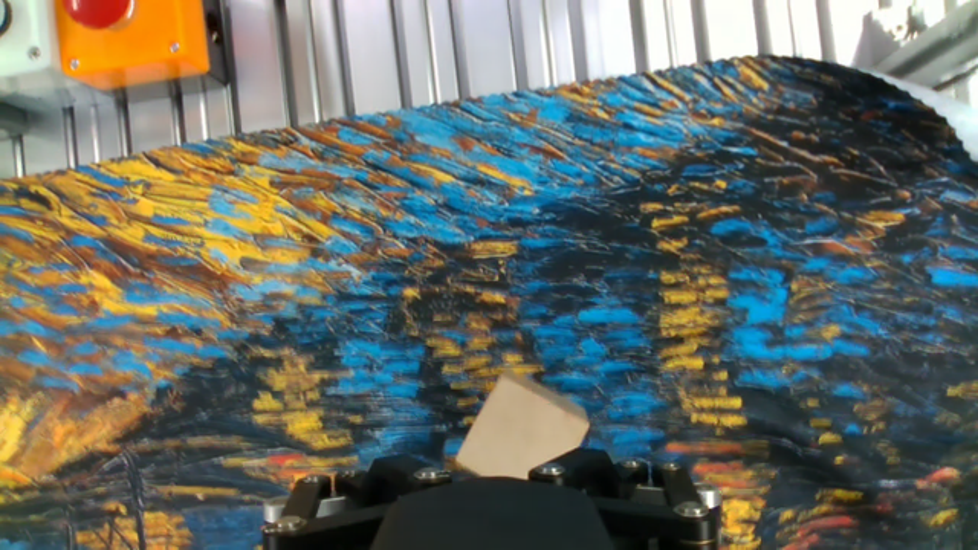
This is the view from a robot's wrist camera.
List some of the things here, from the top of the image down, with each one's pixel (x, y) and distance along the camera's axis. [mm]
- orange emergency stop box: [106, 45]; 428 mm
- colorful painted mat: [758, 275]; 455 mm
- beige wooden block: [521, 425]; 404 mm

